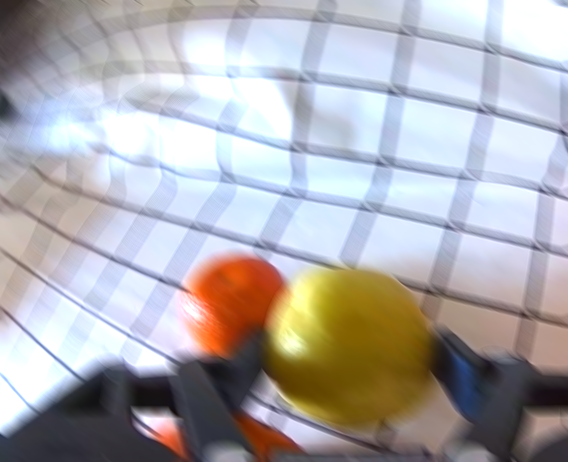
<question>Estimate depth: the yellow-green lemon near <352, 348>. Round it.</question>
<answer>11 cm</answer>
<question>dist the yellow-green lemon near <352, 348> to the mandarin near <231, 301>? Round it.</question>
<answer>7 cm</answer>
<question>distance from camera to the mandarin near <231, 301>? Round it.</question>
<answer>17 cm</answer>
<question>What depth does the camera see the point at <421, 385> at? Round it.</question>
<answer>11 cm</answer>
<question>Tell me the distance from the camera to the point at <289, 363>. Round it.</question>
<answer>11 cm</answer>
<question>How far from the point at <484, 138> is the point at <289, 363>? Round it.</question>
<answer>15 cm</answer>
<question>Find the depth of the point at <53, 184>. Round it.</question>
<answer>30 cm</answer>
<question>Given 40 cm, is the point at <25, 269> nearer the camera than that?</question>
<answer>yes</answer>
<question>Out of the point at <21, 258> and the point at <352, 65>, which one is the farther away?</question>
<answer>the point at <21, 258></answer>
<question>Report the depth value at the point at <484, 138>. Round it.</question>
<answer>19 cm</answer>
